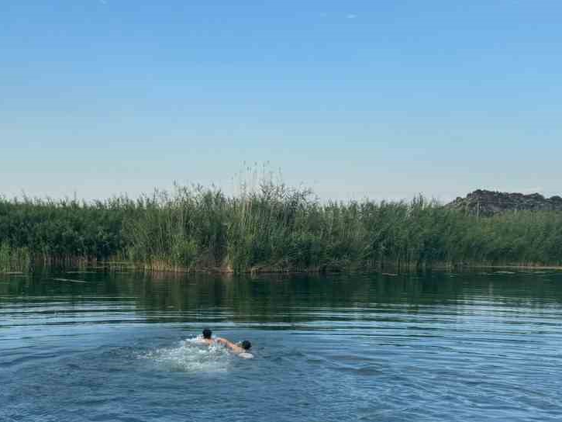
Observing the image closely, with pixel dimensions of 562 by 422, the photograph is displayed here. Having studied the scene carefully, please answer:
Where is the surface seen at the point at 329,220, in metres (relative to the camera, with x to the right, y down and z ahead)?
(3.08, 0.75, 49.03)

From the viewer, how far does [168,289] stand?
32.1 metres

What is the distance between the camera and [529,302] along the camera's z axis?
29717 mm

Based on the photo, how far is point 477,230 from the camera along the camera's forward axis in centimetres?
5699

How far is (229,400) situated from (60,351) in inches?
217

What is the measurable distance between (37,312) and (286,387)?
40.0 ft

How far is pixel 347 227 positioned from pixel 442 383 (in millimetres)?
35938

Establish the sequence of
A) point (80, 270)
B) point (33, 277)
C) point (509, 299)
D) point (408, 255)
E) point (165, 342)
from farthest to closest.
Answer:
point (408, 255)
point (80, 270)
point (33, 277)
point (509, 299)
point (165, 342)

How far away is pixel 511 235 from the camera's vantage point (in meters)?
59.1

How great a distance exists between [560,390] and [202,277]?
28760mm

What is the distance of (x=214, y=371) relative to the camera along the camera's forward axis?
46.2 feet

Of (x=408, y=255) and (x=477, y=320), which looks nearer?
(x=477, y=320)

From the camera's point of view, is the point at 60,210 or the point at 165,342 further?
the point at 60,210

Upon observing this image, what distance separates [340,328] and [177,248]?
23.4 m

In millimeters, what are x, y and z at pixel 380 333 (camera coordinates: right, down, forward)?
(2622, 3294, 19768)

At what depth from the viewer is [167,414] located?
34.5 ft

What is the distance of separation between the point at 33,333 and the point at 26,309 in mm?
5382

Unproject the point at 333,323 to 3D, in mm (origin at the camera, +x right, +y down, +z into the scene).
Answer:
(1521, 3355, 21829)

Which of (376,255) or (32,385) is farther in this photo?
(376,255)

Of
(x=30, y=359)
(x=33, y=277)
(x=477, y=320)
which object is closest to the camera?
(x=30, y=359)

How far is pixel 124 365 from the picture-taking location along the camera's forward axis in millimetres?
14261

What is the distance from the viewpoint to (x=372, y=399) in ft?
39.3

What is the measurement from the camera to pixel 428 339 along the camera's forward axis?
62.3ft
